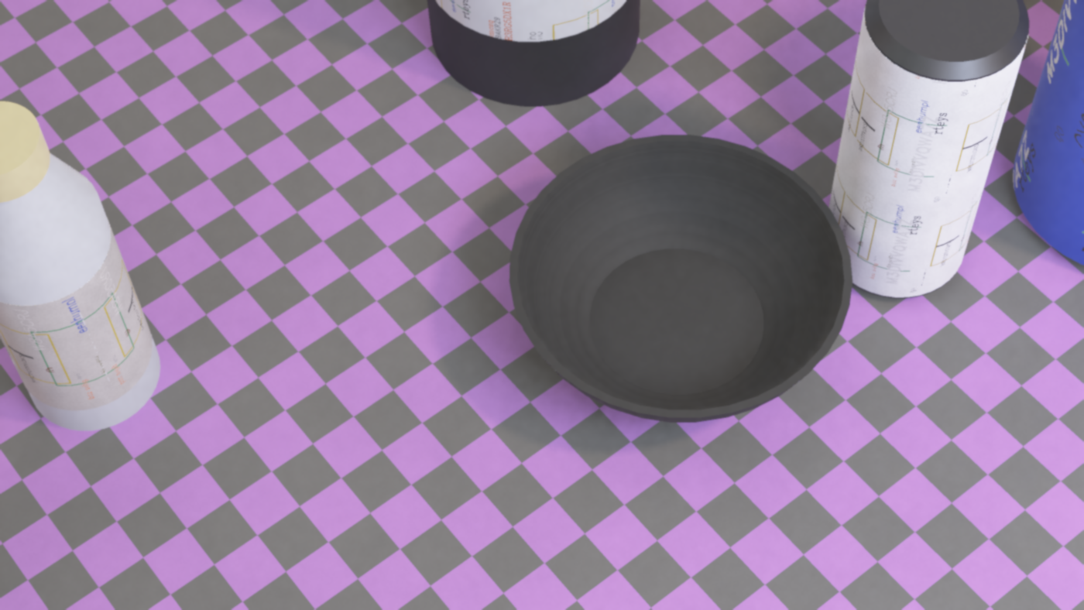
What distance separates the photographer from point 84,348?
62.7cm

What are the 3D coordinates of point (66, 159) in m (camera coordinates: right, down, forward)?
(-0.191, -0.058, 0.738)

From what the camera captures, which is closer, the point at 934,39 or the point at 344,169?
the point at 934,39

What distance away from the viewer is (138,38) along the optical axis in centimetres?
77.3

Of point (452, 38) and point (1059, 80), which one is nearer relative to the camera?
point (1059, 80)

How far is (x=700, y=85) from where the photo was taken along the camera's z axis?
2.465 feet

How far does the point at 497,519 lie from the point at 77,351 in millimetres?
156

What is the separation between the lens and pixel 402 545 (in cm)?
64.1

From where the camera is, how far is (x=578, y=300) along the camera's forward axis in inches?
27.01

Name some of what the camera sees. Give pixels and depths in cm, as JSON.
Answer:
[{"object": "bowl", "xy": [680, 277], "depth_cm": 69.5}]

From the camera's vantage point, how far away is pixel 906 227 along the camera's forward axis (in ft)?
2.132

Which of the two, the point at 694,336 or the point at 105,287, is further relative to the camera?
the point at 694,336

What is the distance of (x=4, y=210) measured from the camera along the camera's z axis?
0.572m

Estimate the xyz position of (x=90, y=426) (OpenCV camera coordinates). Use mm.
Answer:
(-164, 44, 667)

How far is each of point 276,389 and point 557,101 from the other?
0.169 m

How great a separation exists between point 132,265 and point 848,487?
28.5 cm

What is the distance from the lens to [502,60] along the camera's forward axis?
72.6cm

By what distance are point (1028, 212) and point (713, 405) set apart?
0.151 meters
